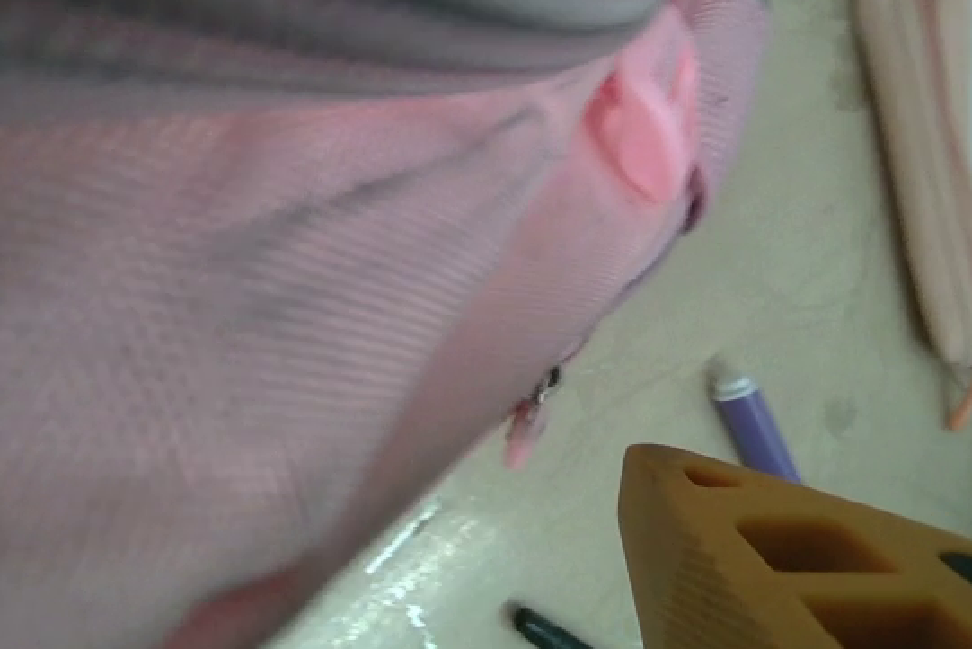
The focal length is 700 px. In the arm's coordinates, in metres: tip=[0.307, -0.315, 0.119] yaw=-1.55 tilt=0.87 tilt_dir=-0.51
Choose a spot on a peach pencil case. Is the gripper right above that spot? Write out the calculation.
Peach pencil case: pixel (936, 211)
Where the gripper would land: (238, 447)
Gap right in the picture ≈ 0.320 m
Gap up in the picture ≈ 0.103 m
Picture right, in the arm's axes = (cos(yaw), sin(yaw)) = (cos(-1.55), sin(-1.55)) = (0.021, -1.000)
Picture up, in the arm's axes = (-sin(yaw), cos(yaw)) = (1.000, 0.021)
Move = gap right × picture right + gap up × picture up = 0.320 × (0.021, -1.000) + 0.103 × (1.000, 0.021) = (0.110, -0.318) m
Target = tip + move = (0.307, -0.315) + (0.110, -0.318) = (0.417, -0.633) m
Distance to move = √(0.110² + (-0.318)²) = 0.336 m
Lined up (within 0.02 m)? 0.336 ≥ 0.02, so no
